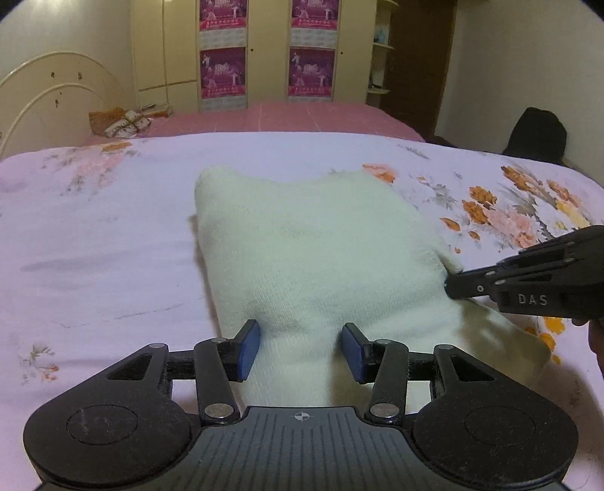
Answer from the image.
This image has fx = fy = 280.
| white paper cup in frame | nope |
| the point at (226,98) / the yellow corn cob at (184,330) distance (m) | not in view |
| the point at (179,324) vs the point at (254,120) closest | point at (179,324) |
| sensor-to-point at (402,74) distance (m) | 2.57 |
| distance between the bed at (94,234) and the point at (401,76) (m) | 3.44 |
